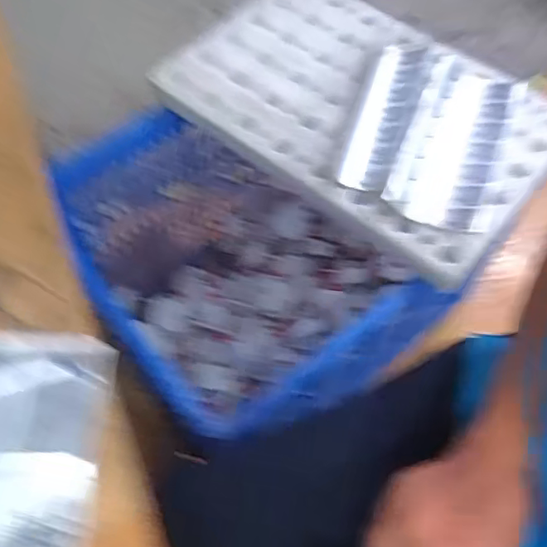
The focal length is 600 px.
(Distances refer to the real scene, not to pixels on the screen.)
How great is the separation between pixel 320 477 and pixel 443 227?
45.9cm

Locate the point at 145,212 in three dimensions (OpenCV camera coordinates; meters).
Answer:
(-0.227, -0.108, 1.072)

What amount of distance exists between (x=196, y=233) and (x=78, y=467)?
921 millimetres

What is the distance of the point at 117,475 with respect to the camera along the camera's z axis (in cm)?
30.7

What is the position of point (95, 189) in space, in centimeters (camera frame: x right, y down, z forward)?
(-29.1, -13.8, 99.2)

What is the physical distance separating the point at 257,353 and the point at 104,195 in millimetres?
365

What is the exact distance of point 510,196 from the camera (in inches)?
32.15

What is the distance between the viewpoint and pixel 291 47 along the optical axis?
973mm

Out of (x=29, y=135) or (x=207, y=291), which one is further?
(x=29, y=135)

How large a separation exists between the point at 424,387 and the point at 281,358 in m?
0.535

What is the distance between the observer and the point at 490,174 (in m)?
0.832

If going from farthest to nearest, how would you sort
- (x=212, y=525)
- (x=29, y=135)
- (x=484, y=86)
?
(x=29, y=135)
(x=484, y=86)
(x=212, y=525)

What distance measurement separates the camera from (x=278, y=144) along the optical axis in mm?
865

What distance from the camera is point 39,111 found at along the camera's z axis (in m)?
1.356

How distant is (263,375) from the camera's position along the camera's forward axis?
3.236 feet

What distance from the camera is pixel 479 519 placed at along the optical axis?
33.3 cm

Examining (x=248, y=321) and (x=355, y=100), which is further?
(x=248, y=321)

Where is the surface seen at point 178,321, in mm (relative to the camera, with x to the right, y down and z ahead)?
(-173, 87, 1099)

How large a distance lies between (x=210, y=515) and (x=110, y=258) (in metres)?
0.718

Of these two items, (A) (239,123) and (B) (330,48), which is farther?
(B) (330,48)

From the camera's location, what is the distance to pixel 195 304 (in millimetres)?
1105

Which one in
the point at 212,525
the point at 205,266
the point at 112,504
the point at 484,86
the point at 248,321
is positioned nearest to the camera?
the point at 112,504

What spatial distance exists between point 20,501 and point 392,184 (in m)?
0.629
